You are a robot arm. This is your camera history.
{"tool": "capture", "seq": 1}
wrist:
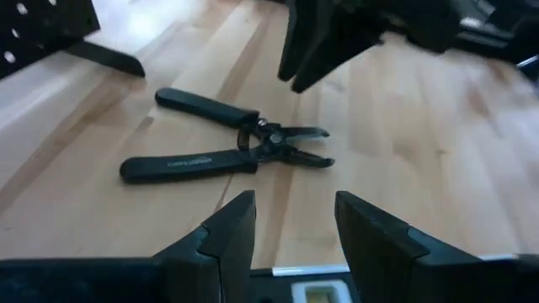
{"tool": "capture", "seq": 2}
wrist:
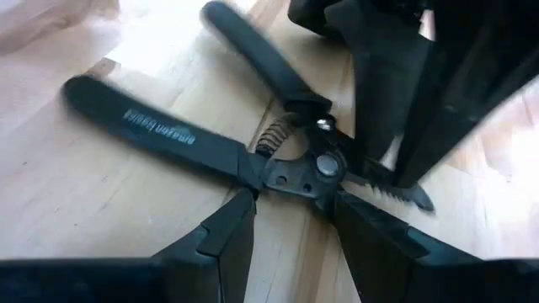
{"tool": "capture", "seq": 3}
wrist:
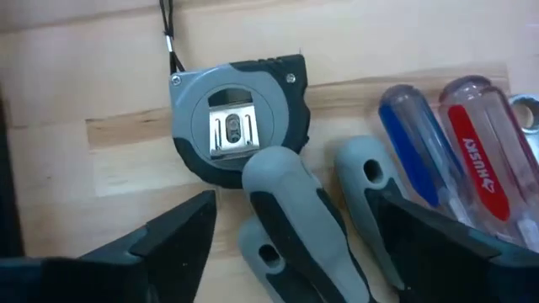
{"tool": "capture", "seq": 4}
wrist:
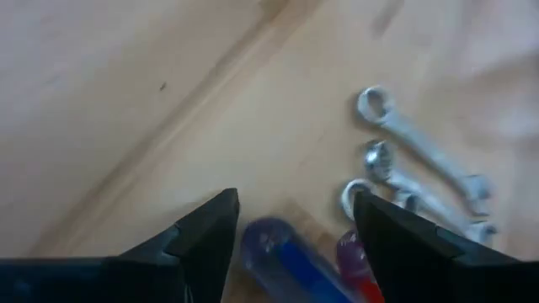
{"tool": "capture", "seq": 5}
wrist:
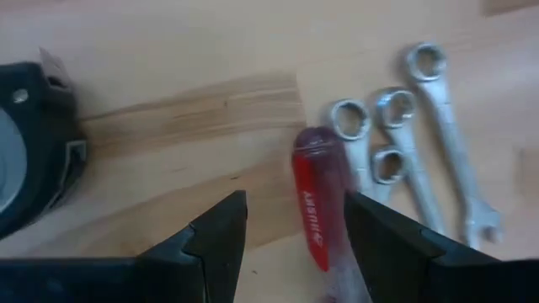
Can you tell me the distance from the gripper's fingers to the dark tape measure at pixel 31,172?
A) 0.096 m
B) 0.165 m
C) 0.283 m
A
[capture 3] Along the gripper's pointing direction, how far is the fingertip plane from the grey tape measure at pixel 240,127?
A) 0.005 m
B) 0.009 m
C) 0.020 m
C
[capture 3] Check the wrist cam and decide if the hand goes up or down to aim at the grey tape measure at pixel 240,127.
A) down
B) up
B
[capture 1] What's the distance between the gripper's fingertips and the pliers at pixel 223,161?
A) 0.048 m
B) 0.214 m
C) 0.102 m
C
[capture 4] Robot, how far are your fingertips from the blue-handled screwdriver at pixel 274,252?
0.022 m
